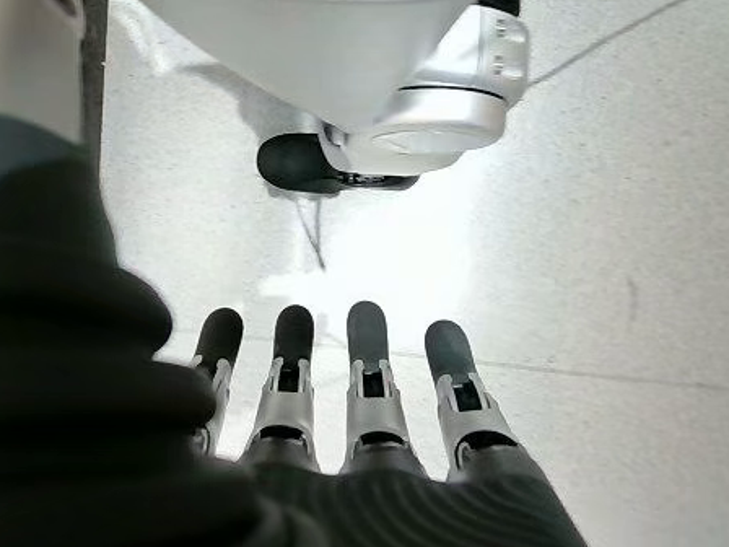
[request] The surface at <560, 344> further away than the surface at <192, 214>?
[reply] Yes
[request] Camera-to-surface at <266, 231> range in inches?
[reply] 21.8 inches
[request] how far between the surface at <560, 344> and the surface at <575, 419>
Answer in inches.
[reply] 3.7 inches
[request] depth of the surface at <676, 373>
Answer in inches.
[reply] 26.0 inches
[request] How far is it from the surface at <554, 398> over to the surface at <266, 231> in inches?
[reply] 15.8 inches
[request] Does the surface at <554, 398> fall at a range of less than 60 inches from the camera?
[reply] Yes
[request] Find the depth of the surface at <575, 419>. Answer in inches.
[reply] 26.5 inches
